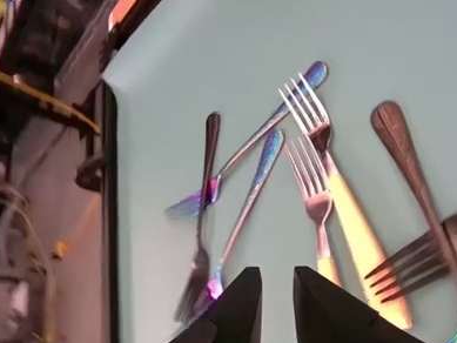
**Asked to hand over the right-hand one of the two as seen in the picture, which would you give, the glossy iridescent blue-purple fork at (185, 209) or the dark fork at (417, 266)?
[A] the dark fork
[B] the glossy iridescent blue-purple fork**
[A]

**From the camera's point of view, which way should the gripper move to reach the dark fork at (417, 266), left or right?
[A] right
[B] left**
[A]

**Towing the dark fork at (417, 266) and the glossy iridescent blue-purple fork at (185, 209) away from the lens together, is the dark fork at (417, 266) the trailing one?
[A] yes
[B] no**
[A]

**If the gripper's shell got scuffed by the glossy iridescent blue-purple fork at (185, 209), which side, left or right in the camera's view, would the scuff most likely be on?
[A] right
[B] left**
[B]

